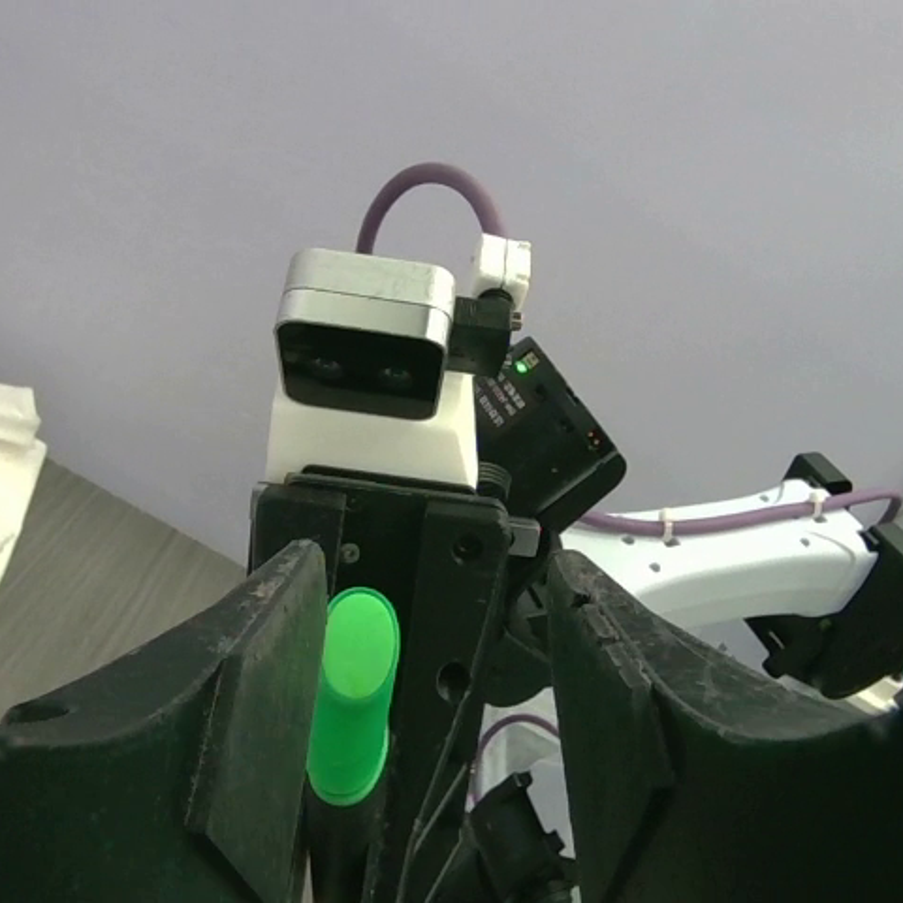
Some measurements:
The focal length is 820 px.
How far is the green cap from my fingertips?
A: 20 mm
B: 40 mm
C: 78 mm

B

